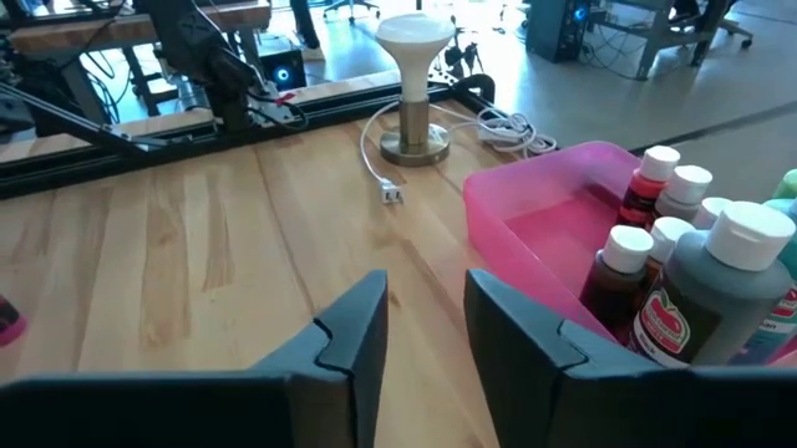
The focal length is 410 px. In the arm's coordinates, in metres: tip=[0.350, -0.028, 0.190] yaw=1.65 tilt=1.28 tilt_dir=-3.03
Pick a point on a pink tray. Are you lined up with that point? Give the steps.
Pink tray: pixel (529, 212)
Spot straight below the gripper: below the picture
Gap right in the picture ≈ 0.118 m
Gap up in the picture ≈ 0.288 m
Picture right, in the arm's axes = (cos(yaw), sin(yaw)) = (cos(1.65), sin(1.65)) = (-0.079, 0.997)
Picture up, in the arm's axes = (-sin(yaw), cos(yaw)) = (-0.997, -0.079)
Move = gap right × picture right + gap up × picture up = 0.118 × (-0.079, 0.997) + 0.288 × (-0.997, -0.079) = (-0.296, 0.095) m
New position = tip + move = (0.350, -0.028) + (-0.296, 0.095) = (0.054, 0.067) m
Distance to move = √((-0.296)² + 0.095²) = 0.311 m
Lined up (within 0.02 m)? 0.311 ≥ 0.02, so no
